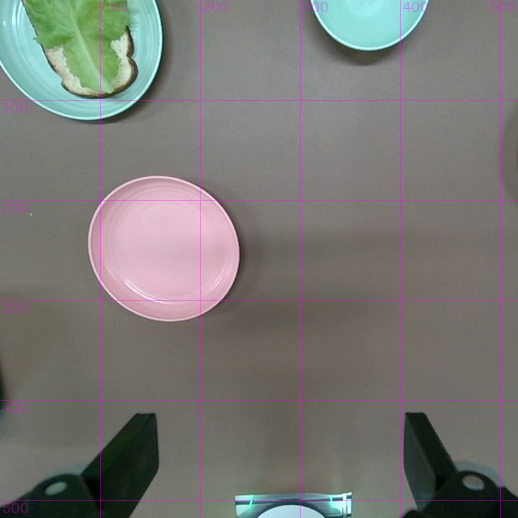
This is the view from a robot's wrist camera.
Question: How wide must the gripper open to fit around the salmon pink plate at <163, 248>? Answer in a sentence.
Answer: For the salmon pink plate at <163, 248>, the width is 8 inches.

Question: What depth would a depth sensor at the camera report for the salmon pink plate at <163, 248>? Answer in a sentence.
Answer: The depth at the salmon pink plate at <163, 248> is 23 inches.

